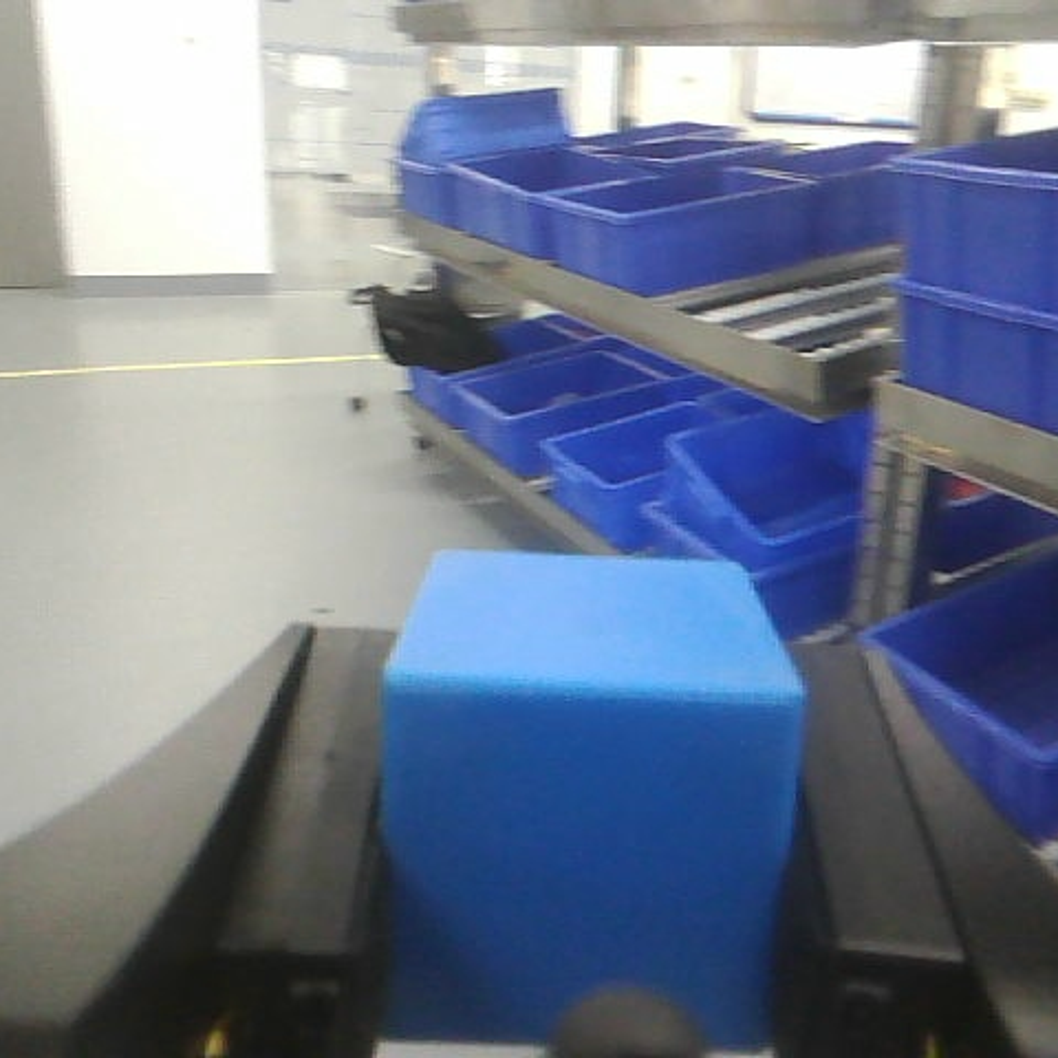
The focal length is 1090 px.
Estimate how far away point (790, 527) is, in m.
2.36
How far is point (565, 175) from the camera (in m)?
3.25
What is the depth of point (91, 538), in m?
3.23
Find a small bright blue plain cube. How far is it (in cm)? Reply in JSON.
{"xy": [589, 783], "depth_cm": 8.7}
